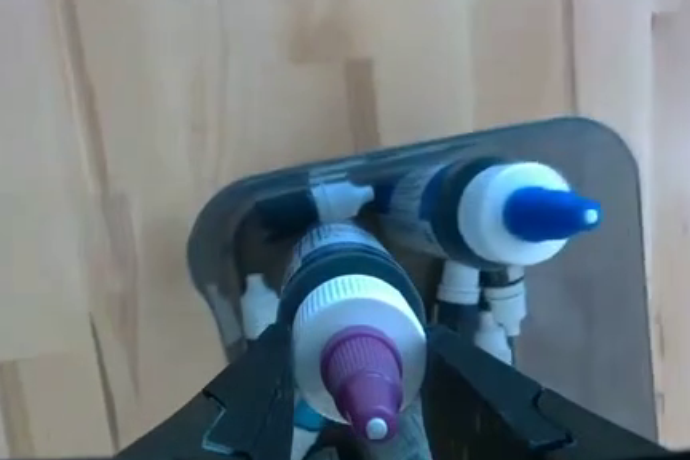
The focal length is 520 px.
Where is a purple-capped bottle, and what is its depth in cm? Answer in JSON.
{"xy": [360, 355], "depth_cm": 9.5}
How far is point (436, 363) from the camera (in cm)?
9.4
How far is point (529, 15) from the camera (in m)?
0.23
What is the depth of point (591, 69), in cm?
23.7
